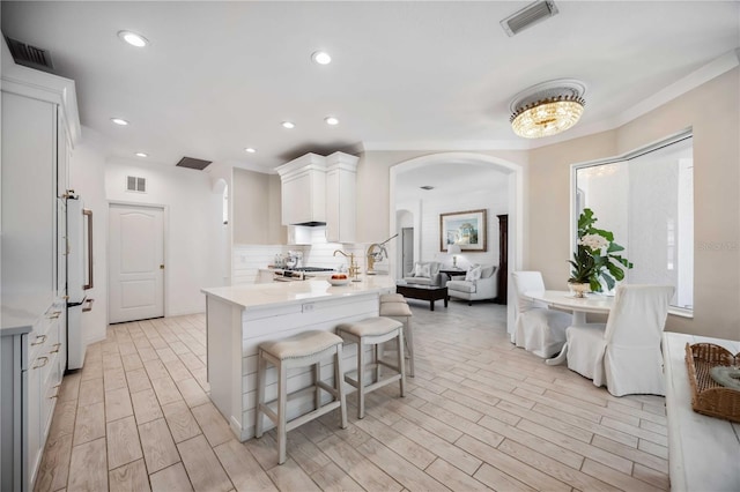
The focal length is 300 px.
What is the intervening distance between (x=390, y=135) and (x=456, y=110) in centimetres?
96

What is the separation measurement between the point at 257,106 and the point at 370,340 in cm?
259

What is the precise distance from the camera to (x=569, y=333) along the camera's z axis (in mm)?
3049

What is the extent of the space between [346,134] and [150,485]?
12.0ft

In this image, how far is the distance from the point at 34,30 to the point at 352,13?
2.11 m

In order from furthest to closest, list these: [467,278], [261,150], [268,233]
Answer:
[467,278] → [268,233] → [261,150]

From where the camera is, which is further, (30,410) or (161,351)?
(161,351)

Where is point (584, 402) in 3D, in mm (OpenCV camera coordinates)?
(1732, 1265, 2420)

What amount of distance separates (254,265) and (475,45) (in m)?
4.62

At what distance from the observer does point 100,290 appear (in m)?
3.92

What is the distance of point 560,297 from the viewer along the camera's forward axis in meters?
3.26

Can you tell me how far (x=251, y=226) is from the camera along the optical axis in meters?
5.21

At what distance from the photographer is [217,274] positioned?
582cm

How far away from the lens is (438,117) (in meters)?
3.36

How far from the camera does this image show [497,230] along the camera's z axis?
728 cm

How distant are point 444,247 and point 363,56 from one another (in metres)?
6.60

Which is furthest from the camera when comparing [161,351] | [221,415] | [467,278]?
[467,278]

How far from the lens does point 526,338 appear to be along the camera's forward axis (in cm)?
354

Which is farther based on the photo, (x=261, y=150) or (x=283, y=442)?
(x=261, y=150)

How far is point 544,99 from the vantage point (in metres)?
2.71

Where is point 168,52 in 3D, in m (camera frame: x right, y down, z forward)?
(-1.48, -1.42, 2.20)

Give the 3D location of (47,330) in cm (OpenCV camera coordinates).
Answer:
(-199, 52, 185)

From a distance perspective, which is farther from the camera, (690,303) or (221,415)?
(690,303)
